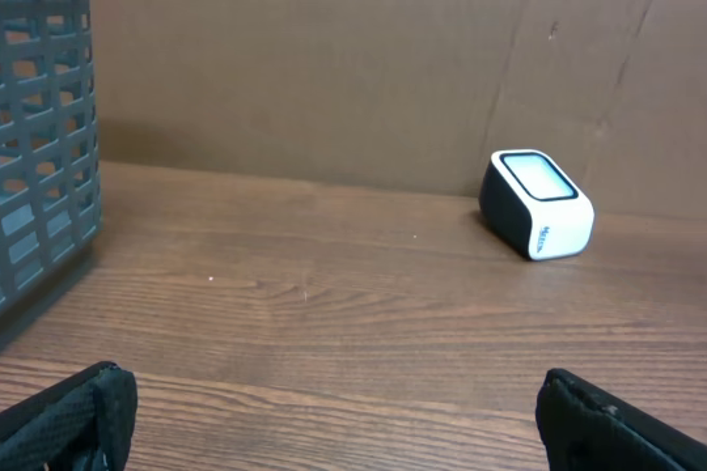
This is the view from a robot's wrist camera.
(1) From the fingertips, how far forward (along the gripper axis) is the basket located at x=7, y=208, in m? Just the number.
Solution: 0.179
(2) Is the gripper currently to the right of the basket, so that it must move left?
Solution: Yes
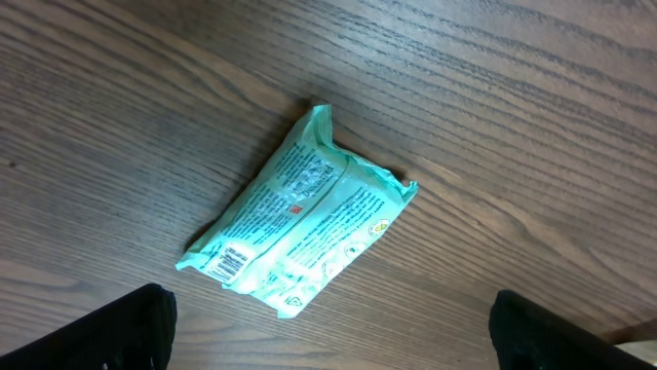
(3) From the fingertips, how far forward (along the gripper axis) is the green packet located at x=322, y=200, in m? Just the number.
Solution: 0.074
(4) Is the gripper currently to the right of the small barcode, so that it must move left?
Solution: Yes
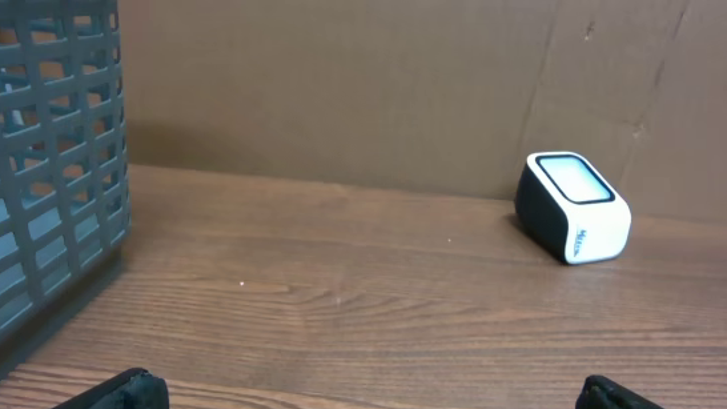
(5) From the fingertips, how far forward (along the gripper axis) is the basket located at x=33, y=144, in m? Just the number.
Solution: 0.198
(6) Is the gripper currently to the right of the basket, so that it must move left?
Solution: Yes
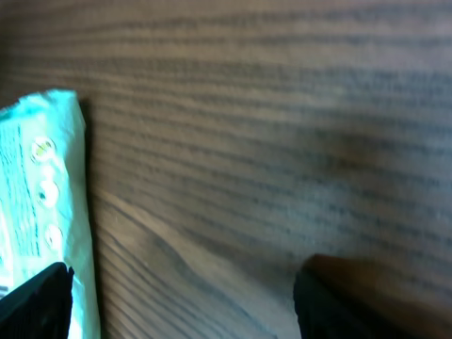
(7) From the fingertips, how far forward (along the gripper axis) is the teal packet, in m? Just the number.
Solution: 0.047
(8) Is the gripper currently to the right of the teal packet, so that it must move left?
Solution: Yes
